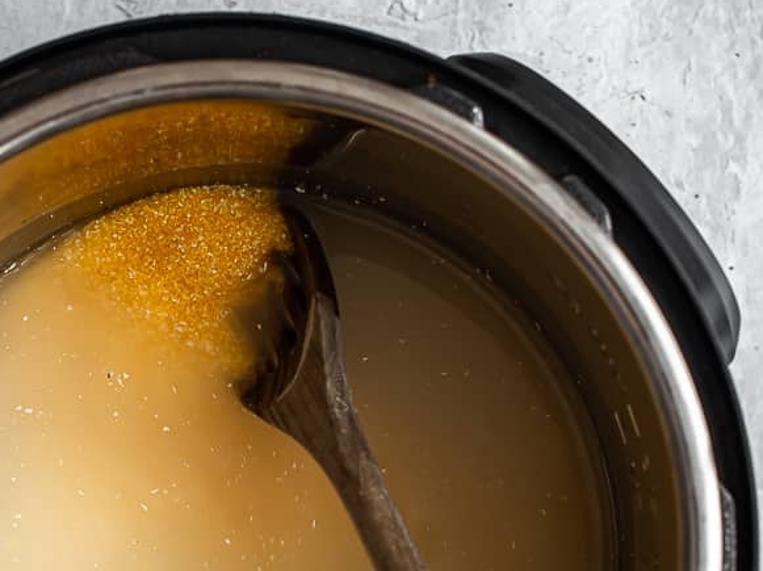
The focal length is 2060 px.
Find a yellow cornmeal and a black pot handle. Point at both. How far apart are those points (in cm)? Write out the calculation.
Yellow cornmeal: at (184, 263), depth ≈ 57.8 cm
Black pot handle: at (627, 184), depth ≈ 50.0 cm
Difference in the image plane ≈ 11.0 cm
Depth difference = 57.8 - 50.0 = 7.8 cm
Total distance = sqrt(difference in the image plane^2 + depth difference^2) = sqrt(11.0^2 + 7.8^2) = 13.5 cm
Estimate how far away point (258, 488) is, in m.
0.576
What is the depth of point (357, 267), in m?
0.586
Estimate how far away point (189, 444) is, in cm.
57.5
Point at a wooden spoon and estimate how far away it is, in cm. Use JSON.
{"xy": [385, 538], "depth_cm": 51.8}
